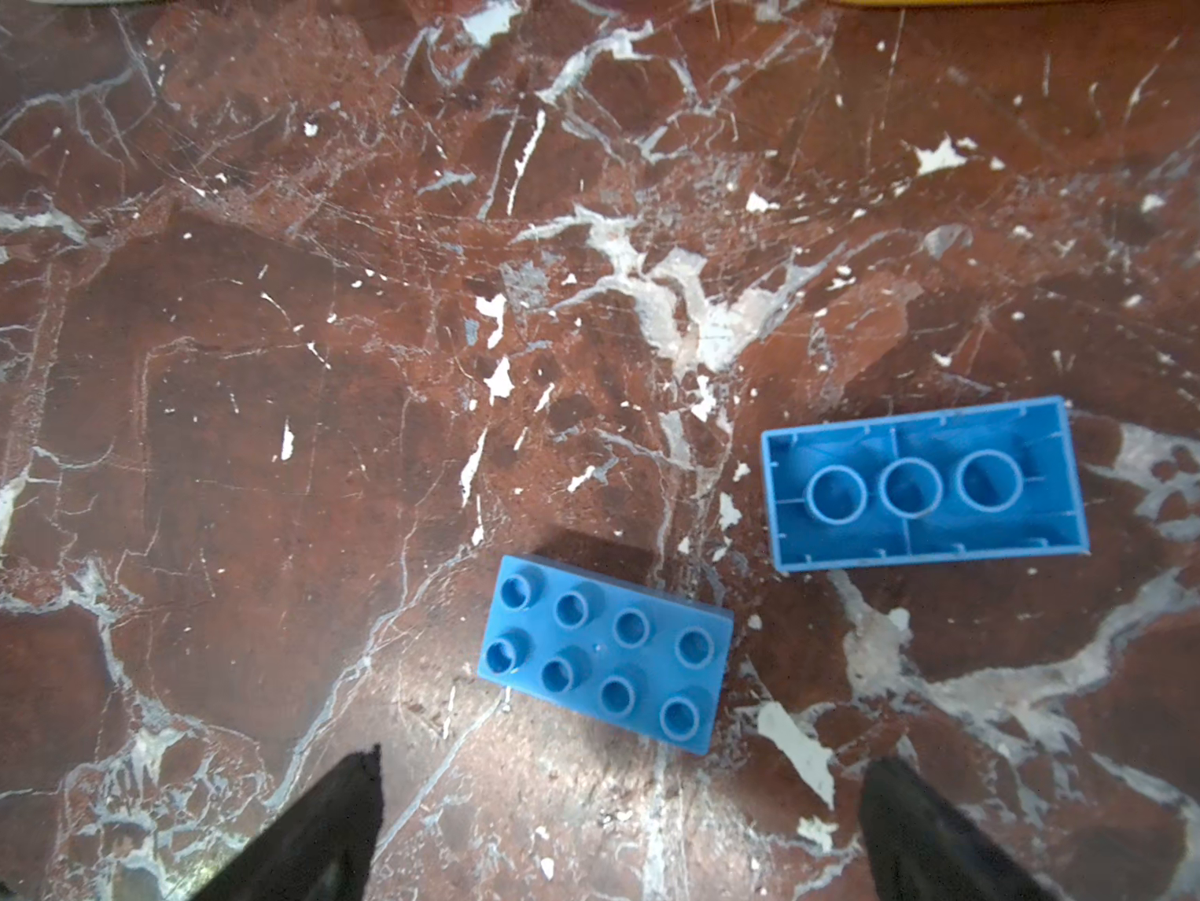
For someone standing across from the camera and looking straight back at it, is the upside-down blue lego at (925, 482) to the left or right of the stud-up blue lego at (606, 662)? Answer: Left.
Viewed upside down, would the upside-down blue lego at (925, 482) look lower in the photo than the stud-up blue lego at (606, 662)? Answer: Yes.
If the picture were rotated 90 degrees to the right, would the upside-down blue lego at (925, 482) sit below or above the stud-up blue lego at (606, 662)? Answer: Below.
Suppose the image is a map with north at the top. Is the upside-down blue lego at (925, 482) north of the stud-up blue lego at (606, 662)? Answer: Yes.
